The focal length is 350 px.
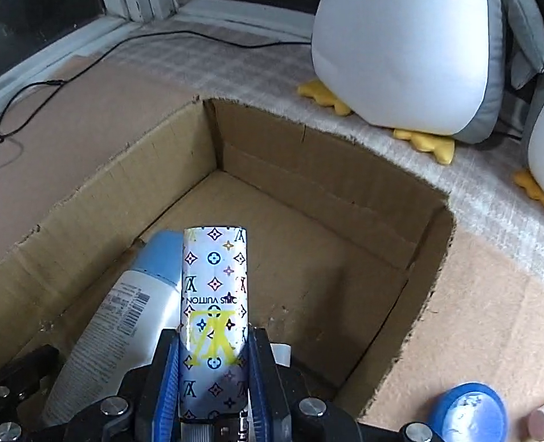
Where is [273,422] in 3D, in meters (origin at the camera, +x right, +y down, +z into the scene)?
(0.002, 0.046, 0.071)

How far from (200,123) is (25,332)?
0.173m

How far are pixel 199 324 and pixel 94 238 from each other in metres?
0.116

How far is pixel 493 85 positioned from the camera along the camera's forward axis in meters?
0.221

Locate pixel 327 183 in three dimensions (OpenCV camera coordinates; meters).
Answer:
(0.032, -0.022, 0.202)

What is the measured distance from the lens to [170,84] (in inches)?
13.52

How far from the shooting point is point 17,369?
0.128 meters

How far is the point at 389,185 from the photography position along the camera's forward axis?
0.174 meters

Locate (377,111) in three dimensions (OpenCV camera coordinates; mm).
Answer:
(88, -89, 271)

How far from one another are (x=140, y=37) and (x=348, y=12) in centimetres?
34.3

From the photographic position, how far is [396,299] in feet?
0.610

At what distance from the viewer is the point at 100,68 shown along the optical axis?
390mm

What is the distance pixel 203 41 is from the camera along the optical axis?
16.34 inches

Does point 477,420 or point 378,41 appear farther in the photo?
point 378,41

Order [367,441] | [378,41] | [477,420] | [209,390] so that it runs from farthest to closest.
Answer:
[378,41]
[477,420]
[209,390]
[367,441]

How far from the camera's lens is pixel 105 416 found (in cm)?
6.5

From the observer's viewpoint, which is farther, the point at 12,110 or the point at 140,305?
the point at 12,110

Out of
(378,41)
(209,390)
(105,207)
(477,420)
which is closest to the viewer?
(209,390)

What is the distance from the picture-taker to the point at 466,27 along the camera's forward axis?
192 millimetres

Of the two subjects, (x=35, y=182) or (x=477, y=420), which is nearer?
(x=477, y=420)

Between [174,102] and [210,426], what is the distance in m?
0.297

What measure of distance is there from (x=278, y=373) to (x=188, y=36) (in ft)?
1.522
